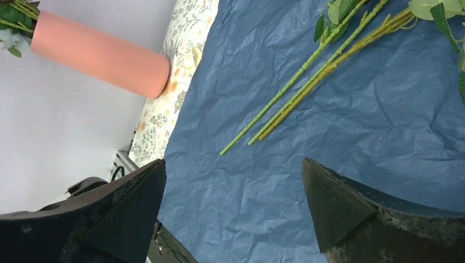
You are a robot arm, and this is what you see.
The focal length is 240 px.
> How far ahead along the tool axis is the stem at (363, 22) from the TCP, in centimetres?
approximately 17.2 cm
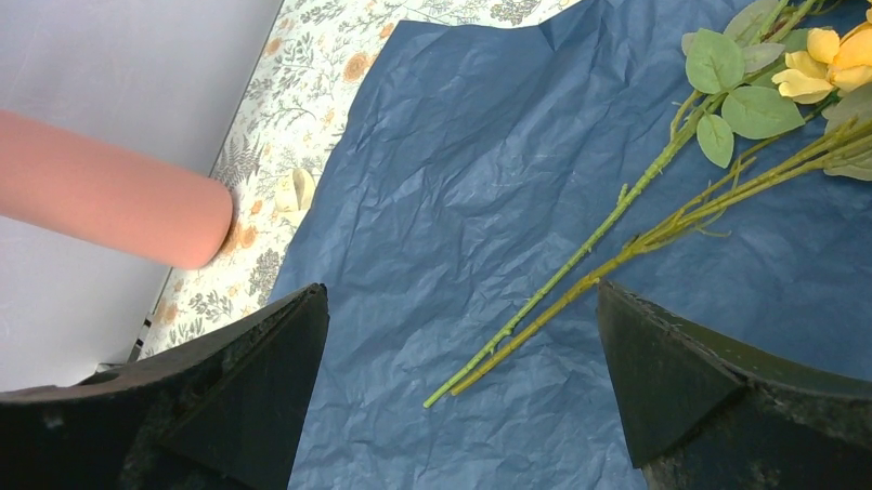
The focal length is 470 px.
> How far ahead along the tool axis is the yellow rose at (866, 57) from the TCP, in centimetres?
approximately 13.6 cm
